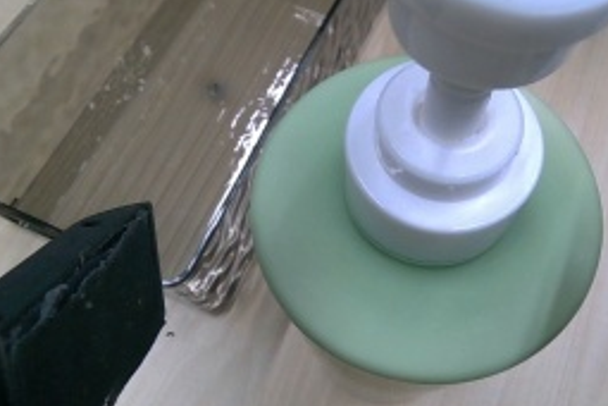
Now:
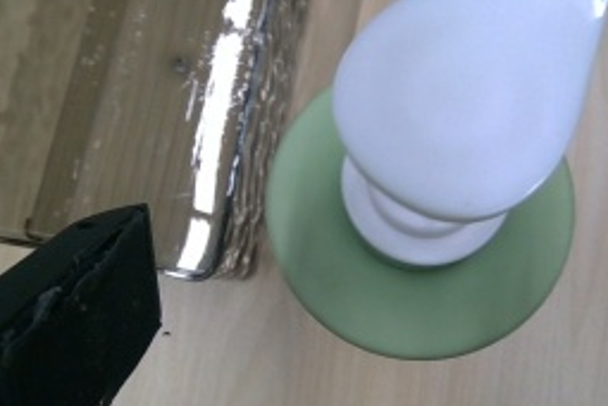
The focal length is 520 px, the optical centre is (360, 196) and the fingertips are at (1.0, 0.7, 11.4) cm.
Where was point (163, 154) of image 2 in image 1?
[172, 167]
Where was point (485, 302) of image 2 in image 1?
[489, 317]
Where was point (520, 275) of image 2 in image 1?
[534, 294]
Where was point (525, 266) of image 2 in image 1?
[537, 291]
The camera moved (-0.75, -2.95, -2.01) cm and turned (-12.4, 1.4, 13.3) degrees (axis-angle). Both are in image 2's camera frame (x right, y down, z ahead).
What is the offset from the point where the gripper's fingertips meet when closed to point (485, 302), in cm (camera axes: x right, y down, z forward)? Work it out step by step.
Same point in image 1: (489, 317)
Lens distortion: small
With the camera's turn undone = (489, 317) rotated by (12.4, -1.4, -13.3) degrees = (484, 173)
Parallax in y = 173 - 302 = -129 px
Pixels from centre = 173 - 196 = -23 px
Depth = (focal length * move down - pixels from centre * move ahead) / parallax = (520 * (-2.95) - (-23) * (-2.01)) / (-129) = (-1534 - 46.23) / (-129) = -1580.23 / (-129) = 12.2 cm
Right of the camera = (x - centre x) * depth / focal length = (485 - 360) * 12.2 / 520 = 2.9 cm
Down from the camera = (y - centre y) * depth / focal length = (302 - 196) * 12.2 / 520 = 2.5 cm
Offset = (right, down, depth) - fingertips = (2.9, 2.5, 12.2) - (1.0, 0.7, 11.4) = (1.9, 1.8, 0.8) cm
Between the fingers? no
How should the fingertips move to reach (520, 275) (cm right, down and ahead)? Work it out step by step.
Same point in image 1: (534, 294)
Lens distortion: small
With the camera's turn undone = (534, 294) rotated by (12.4, -1.4, -13.3) degrees = (523, 141)
Parallax in y = 141 - 275 = -134 px
Pixels from centre = 141 - 196 = -55 px
Depth = (focal length * move down - pixels from centre * move ahead) / parallax = (520 * (-2.95) - (-55) * (-2.01)) / (-134) = (-1534 - 110.55) / (-134) = -1644.55 / (-134) = 12.3 cm
Right of the camera = (x - centre x) * depth / focal length = (520 - 360) * 12.3 / 520 = 3.8 cm
Down from the camera = (y - centre y) * depth / focal length = (275 - 196) * 12.3 / 520 = 1.9 cm
Offset = (right, down, depth) - fingertips = (3.8, 1.9, 12.3) - (1.0, 0.7, 11.4) = (2.8, 1.2, 0.9) cm
Between the fingers? maybe
